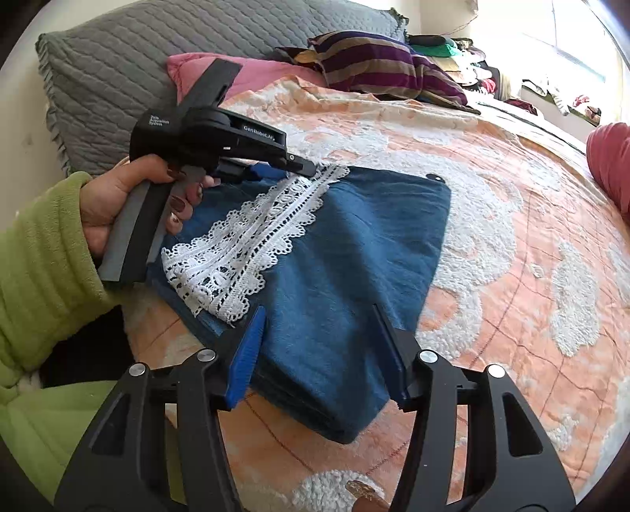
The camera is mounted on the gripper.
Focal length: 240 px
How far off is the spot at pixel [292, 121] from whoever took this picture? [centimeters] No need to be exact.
52 cm

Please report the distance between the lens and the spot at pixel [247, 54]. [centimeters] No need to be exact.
64 cm

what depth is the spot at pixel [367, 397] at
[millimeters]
106 mm

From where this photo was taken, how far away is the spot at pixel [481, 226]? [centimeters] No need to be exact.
22 cm

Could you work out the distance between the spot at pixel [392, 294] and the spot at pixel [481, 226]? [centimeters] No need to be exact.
17 cm

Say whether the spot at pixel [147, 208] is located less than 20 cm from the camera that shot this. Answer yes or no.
yes

